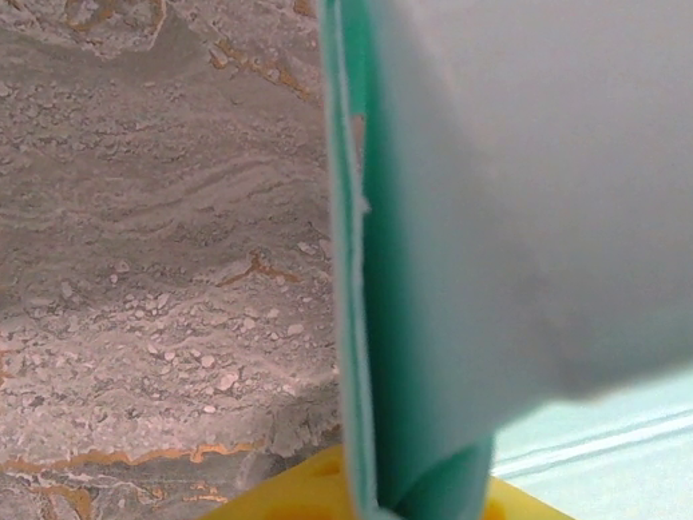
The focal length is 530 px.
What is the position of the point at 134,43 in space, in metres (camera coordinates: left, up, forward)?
(0.051, 0.052, 0.130)

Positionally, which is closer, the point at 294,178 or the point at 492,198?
the point at 492,198

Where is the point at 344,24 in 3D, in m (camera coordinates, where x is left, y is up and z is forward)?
(0.000, 0.059, 0.135)

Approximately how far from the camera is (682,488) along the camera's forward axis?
0.526ft

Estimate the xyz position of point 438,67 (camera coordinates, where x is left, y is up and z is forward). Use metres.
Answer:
(-0.023, 0.048, 0.132)

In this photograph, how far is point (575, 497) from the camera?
0.153 m

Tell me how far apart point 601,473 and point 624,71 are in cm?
11.7

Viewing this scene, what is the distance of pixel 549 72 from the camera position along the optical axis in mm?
133

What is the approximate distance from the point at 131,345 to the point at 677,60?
16.3 cm

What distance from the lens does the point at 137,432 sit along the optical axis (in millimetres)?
138

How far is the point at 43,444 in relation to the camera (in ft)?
0.437

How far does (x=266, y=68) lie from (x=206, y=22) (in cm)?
1.8

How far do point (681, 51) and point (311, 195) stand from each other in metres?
0.108

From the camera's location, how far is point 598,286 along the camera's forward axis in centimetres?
12.1

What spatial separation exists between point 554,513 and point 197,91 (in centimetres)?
12.0

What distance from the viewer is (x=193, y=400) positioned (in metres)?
0.141

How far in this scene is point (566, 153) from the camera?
0.410 feet

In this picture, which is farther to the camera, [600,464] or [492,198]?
[600,464]

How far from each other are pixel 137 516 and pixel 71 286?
0.064m

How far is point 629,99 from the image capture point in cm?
13.2
